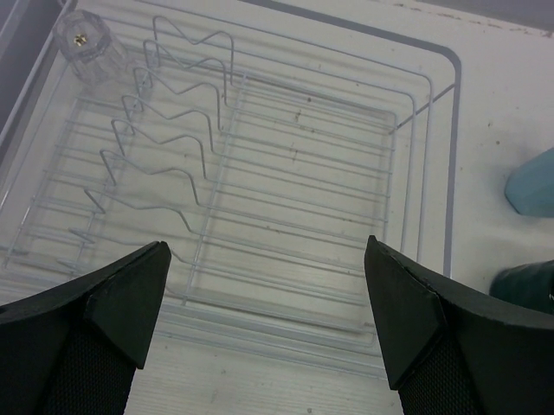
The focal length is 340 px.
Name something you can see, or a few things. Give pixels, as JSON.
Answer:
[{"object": "dish rack", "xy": [451, 147]}, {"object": "clear cup", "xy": [89, 47]}]

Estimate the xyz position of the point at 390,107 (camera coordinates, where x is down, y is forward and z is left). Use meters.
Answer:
(-0.133, 0.434, -0.140)

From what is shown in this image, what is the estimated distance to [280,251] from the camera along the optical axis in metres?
0.362

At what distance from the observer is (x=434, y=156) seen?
42.3 centimetres

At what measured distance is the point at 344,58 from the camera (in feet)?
1.464

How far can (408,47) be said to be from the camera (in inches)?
18.27

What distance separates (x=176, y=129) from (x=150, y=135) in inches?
1.17

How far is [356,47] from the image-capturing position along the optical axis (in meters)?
0.454

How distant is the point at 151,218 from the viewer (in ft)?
1.183

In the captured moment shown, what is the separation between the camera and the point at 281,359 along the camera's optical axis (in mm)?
338

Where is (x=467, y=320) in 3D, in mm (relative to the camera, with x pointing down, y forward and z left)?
(22, 68, -37)

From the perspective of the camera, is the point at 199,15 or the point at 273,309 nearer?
the point at 273,309

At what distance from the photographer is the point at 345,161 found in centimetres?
40.3

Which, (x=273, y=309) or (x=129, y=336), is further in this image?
(x=273, y=309)

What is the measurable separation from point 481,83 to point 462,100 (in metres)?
0.045

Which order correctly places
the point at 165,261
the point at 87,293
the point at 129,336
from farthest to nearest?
the point at 165,261 → the point at 129,336 → the point at 87,293

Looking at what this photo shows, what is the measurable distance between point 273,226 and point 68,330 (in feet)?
0.965

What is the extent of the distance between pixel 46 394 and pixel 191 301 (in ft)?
0.903
